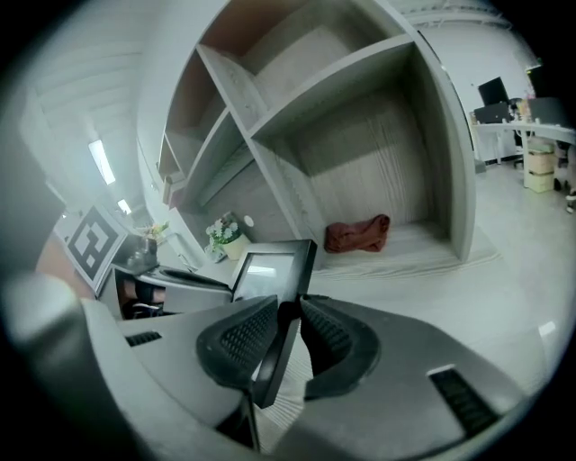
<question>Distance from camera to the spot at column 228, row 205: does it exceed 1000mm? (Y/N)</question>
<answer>N.</answer>
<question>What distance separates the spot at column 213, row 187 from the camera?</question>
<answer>~507mm.</answer>
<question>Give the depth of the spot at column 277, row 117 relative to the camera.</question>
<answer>~157mm.</answer>
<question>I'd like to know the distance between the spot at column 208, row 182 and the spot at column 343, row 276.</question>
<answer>~577mm.</answer>
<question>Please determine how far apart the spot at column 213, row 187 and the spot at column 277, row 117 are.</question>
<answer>~457mm.</answer>
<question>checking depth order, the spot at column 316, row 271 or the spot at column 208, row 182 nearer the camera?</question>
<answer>The spot at column 316, row 271.</answer>
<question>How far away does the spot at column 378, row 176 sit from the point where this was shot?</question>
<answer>~232mm.</answer>
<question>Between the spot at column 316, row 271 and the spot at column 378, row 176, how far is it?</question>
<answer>~229mm.</answer>
